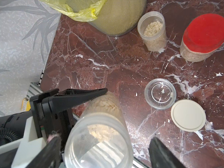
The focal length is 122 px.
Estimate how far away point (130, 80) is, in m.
0.44
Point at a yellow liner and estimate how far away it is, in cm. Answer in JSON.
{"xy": [103, 0], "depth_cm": 26.8}
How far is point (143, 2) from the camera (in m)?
0.40
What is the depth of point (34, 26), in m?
0.65
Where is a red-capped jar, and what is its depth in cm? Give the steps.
Location: (204, 33)
Edge pixels: (189, 23), (215, 49)
Span in pixels = sqrt((215 - 189)**2 + (49 - 23)**2) = 37 px
Real span ~ 7.1 cm
Depth = focal length * real span / span in pixels = 122 * 7.1 / 37 = 23.4 cm
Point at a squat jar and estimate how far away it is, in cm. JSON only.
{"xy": [159, 94], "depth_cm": 38.7}
